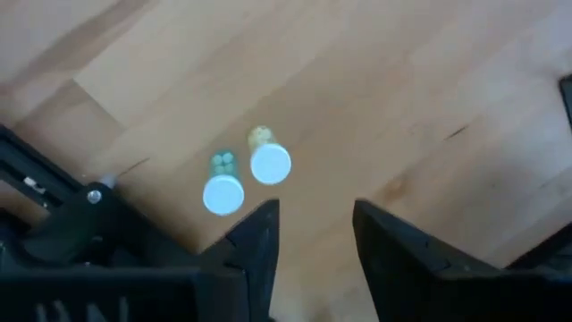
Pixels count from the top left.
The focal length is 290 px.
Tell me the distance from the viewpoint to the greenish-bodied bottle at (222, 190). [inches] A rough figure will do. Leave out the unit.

8

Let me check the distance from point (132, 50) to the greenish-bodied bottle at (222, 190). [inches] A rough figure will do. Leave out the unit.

5

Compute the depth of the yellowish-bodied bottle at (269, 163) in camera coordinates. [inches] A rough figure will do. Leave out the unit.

7

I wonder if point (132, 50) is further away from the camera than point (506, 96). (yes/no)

No

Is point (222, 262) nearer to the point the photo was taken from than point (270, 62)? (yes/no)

Yes

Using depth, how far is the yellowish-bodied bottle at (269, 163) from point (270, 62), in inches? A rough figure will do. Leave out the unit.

4

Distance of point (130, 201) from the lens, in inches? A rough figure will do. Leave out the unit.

9

